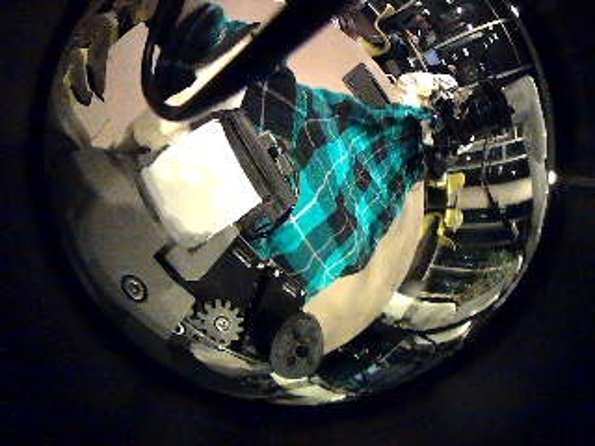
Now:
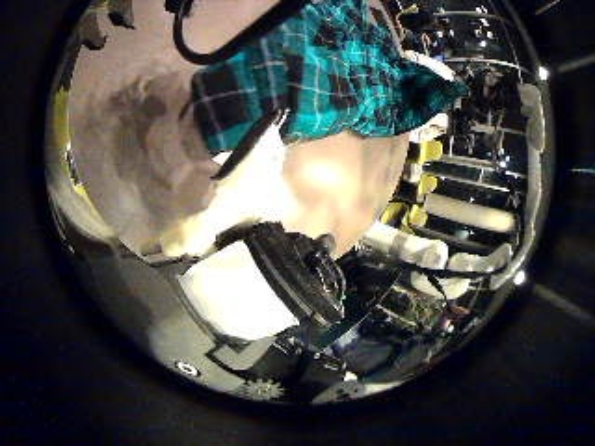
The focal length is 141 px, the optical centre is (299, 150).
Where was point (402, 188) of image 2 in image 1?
[431, 195]
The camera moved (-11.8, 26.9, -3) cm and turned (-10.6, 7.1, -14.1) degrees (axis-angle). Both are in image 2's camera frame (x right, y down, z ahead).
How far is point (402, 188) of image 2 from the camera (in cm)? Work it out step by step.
Match in image 1: (431, 195)
Lens distortion: too large to triangulate
Depth by eye ≈ 274.8 cm
